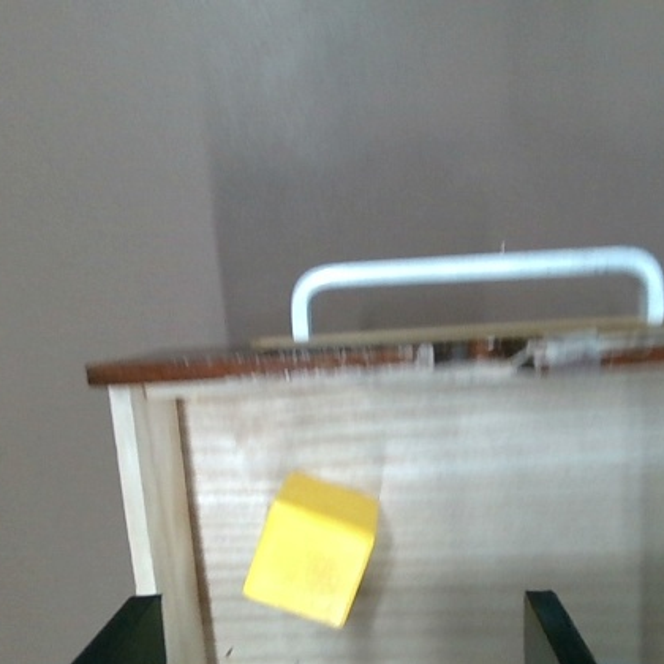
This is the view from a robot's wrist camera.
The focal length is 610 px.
To fit around the yellow block at (315, 544), the fingers should spread 48 mm.
Seen from the camera, the white U-shaped bar handle at (579, 261) lies at a depth of 266 mm.
From where the picture was taken, the yellow block at (315, 544) is about 271 mm away.
